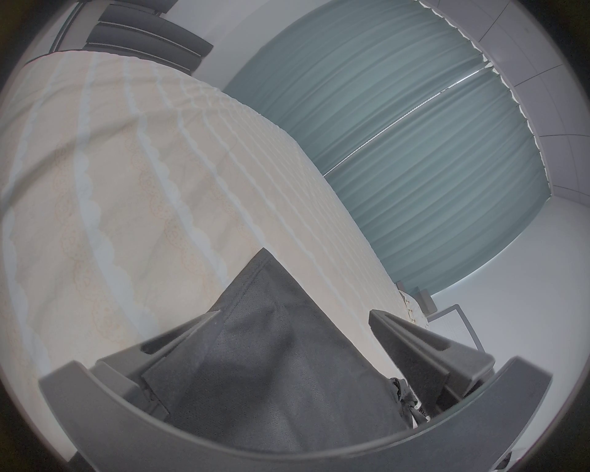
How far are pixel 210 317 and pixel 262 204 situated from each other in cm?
19.2

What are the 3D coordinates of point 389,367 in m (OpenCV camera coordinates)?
(0.237, 0.327, 0.289)

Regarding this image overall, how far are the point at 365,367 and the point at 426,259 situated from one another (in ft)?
5.310

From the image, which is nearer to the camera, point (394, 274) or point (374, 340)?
point (374, 340)

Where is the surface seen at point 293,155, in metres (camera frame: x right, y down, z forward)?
(-0.003, -0.377, 0.698)

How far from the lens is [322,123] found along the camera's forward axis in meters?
1.254

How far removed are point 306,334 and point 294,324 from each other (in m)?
0.021

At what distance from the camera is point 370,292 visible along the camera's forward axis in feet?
1.538

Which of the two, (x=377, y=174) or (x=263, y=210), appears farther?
(x=377, y=174)

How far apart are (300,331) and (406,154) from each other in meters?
1.557

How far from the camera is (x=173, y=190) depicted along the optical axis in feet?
0.428

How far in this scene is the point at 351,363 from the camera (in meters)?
0.180

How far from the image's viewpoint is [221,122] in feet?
0.941

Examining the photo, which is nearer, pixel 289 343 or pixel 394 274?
pixel 289 343

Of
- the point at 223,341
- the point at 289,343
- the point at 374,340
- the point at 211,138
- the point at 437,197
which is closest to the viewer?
the point at 223,341

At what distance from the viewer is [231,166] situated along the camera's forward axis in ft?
0.771

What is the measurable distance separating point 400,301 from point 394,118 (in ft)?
4.835

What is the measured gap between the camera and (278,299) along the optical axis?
15.6 centimetres

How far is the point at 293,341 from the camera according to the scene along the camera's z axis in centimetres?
13.9

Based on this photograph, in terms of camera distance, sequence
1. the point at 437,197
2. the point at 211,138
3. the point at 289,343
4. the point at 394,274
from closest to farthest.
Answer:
the point at 289,343 → the point at 211,138 → the point at 437,197 → the point at 394,274

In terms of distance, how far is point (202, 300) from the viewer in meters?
0.106

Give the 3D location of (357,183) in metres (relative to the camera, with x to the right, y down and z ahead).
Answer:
(0.563, -0.464, 1.327)

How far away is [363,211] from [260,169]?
1284 mm
